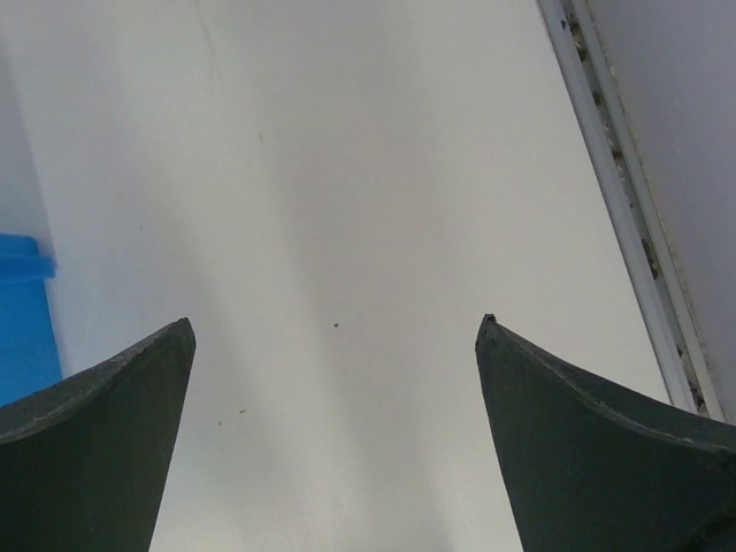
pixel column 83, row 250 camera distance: 0.335 m.
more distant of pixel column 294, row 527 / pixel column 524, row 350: Pixel column 294, row 527.
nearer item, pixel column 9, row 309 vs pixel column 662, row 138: Pixel column 9, row 309.
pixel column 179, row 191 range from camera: 0.336 m.
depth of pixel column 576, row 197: 0.349 m.
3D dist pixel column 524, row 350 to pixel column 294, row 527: 0.294 m.
